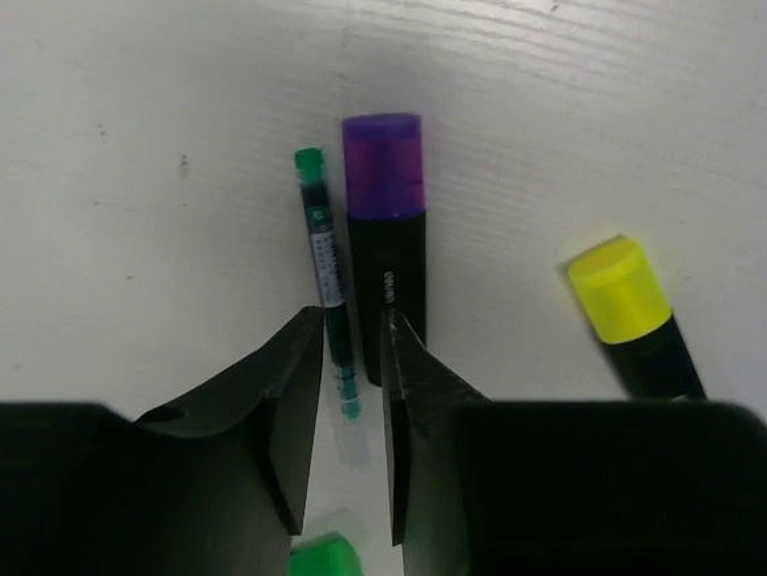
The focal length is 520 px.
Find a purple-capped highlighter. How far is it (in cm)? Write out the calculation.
Pixel: (386, 204)
Edge pixels: (352, 251), (425, 246)
Apparent size = sqrt((425 - 352)^2 + (251 - 246)^2) = 73 px
Real size: about 2.6 cm
Distance from the camera = focal length * real size / apparent size = 520 * 2.6 / 73 = 18.5 cm
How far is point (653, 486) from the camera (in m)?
0.031
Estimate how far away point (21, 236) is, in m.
0.204
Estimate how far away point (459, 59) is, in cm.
16.9
